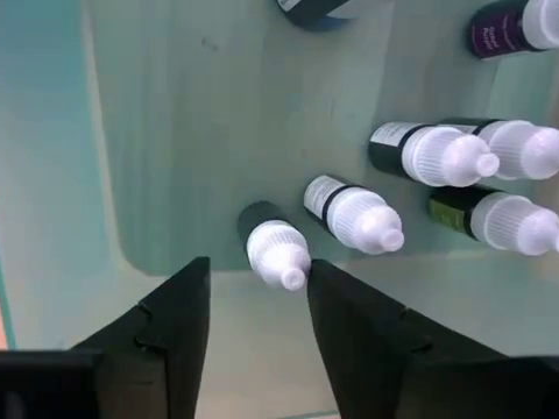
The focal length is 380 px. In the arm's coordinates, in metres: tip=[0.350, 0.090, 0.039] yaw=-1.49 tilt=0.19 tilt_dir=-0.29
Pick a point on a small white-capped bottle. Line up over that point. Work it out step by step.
Small white-capped bottle: pixel (277, 243)
Going straight down, the gripper lands at: (267, 278)
Offset right in the image: about 0.003 m
Offset up in the image: about 0.010 m
Image right, in the arm's axes = (cos(yaw), sin(yaw)) = (cos(-1.49), sin(-1.49)) = (0.081, -0.997)
Image up, in the arm's axes = (-sin(yaw), cos(yaw)) = (0.997, 0.081)
Move = offset right * image right + offset up * image up = 0.003 * (0.081, -0.997) + 0.010 * (0.997, 0.081) = (0.010, -0.002) m
New position = tip + move = (0.350, 0.090) + (0.010, -0.002) = (0.360, 0.088) m
Length of the move = sqrt(0.010^2 + (-0.002)^2) = 0.010 m
Lined up to begin with (within 0.02 m)? 0.010 < 0.02, so yes
